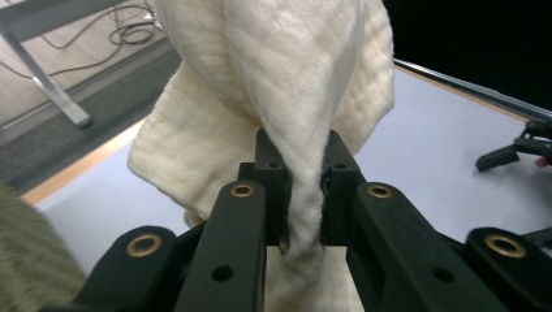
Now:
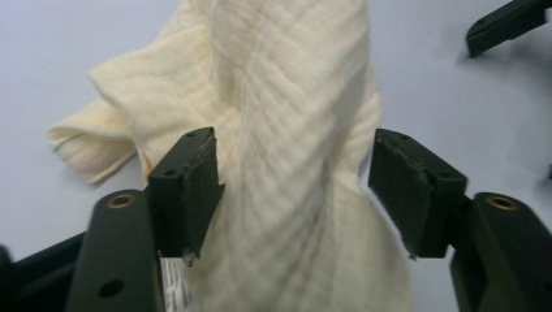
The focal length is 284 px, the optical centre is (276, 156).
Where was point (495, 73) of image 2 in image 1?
[494, 182]
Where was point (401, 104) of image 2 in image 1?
[440, 198]
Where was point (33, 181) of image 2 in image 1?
hidden
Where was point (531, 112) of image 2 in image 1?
[513, 207]
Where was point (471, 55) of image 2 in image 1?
[481, 171]
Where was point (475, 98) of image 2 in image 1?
[482, 197]
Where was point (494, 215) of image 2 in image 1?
on the gripper
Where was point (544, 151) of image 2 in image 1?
[518, 229]
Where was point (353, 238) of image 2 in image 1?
hidden
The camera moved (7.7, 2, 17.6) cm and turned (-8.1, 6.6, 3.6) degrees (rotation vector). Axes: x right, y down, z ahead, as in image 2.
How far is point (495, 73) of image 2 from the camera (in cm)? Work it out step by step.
Match in image 1: (494, 182)
Lens distortion: small
Corrected for the turn = (494, 182) rotated by (8.1, -6.6, -3.6) degrees = (446, 130)
Shift in y = 130 - 73 = 57 px
Pixels from centre = 130 - 156 = -26 px
Depth = (focal length · move down - pixels from centre · move ahead) / shift = (284 · 2 - (-26) · 17.6) / 57 = (568 - (-457.6)) / 57 = 1025.6 / 57 = 18.0 cm
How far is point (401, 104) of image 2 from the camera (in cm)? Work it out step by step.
Match in image 1: (440, 198)
Lens distortion: small
Corrected for the turn = (440, 198) rotated by (8.1, -6.6, -3.6) degrees = (399, 148)
Shift in y = 148 - 104 = 44 px
Pixels from centre = 148 - 156 = -8 px
Depth = (focal length · move down - pixels from centre · move ahead) / shift = (284 · 2 - (-8) · 17.6) / 44 = (568 - (-140.8)) / 44 = 708.8 / 44 = 16.1 cm
